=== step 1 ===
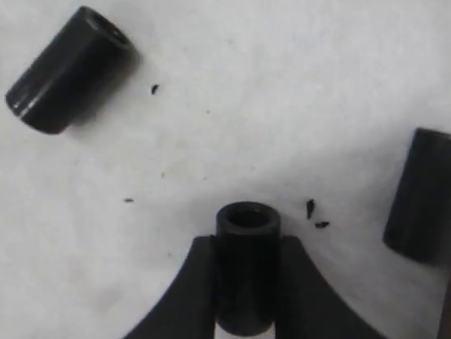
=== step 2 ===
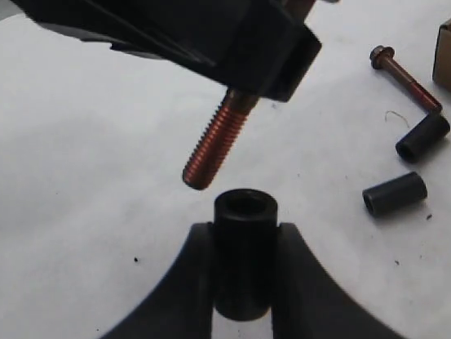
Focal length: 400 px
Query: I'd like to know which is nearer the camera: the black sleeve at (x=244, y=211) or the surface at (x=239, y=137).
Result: the black sleeve at (x=244, y=211)
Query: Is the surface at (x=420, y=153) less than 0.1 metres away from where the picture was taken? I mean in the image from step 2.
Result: no
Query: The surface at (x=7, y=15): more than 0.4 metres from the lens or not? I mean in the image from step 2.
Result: yes
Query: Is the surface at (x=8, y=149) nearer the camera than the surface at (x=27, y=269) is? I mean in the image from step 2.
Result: no
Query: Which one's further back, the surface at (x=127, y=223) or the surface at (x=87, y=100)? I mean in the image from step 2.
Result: the surface at (x=87, y=100)
